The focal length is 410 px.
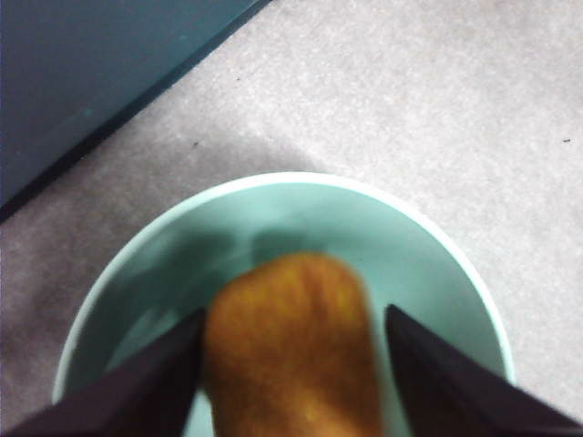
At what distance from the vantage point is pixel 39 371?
0.478ft

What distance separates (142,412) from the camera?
0.267 feet

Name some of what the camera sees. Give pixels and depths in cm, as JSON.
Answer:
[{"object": "fruit", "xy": [291, 365], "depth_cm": 10.0}]

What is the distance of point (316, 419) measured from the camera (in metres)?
0.096

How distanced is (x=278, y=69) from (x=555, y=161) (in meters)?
0.141

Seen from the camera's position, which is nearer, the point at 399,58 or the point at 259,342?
the point at 259,342

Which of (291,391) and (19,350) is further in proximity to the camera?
(19,350)

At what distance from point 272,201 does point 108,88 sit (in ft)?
0.291

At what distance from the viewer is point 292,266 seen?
12.3 cm

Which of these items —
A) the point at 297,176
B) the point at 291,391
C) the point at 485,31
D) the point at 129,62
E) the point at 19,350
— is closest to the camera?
the point at 291,391

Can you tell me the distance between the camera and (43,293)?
150mm

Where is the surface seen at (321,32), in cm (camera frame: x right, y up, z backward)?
(1.0, 8.6, -19.1)

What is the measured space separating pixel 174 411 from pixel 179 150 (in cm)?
10.4

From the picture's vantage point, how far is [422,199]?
0.611 feet

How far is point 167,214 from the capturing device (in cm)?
11.0

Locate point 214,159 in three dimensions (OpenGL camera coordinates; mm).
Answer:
(-35, 25, -171)

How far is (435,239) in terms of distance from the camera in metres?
0.123

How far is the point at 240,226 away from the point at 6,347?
9.4 cm
